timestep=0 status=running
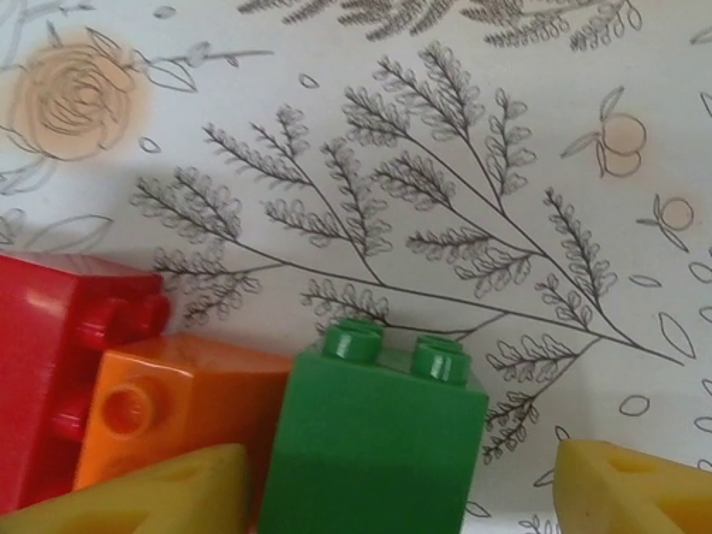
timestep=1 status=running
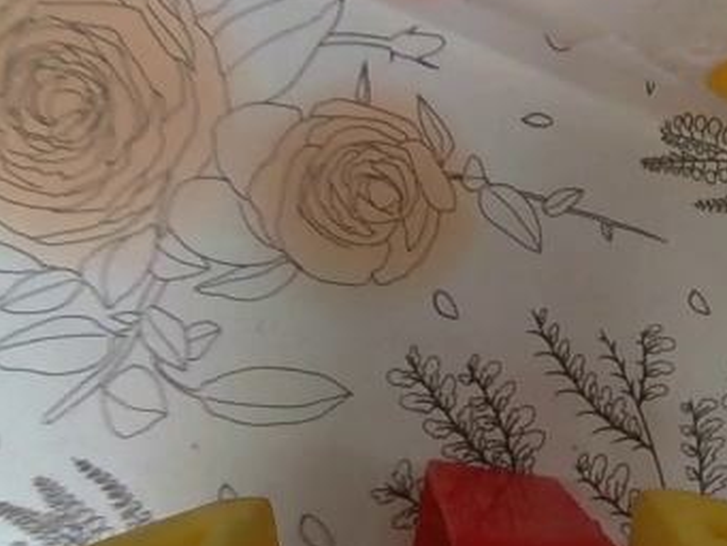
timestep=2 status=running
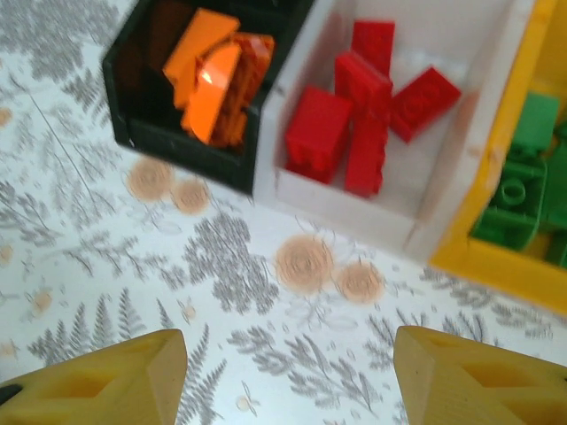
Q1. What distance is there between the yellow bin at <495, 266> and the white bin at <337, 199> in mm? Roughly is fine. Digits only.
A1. 98

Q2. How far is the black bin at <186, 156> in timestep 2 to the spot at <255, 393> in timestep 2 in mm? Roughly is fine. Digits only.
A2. 173

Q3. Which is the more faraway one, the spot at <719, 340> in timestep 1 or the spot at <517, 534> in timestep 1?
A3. spot at <719, 340> in timestep 1

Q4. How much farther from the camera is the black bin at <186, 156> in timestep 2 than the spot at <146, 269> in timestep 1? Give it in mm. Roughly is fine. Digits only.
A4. 131

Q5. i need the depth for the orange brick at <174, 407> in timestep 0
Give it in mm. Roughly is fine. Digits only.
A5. 92

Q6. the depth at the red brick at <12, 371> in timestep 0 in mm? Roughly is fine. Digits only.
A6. 93

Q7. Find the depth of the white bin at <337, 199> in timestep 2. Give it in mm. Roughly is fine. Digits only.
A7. 217

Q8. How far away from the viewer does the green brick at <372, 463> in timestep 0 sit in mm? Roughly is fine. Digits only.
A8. 86

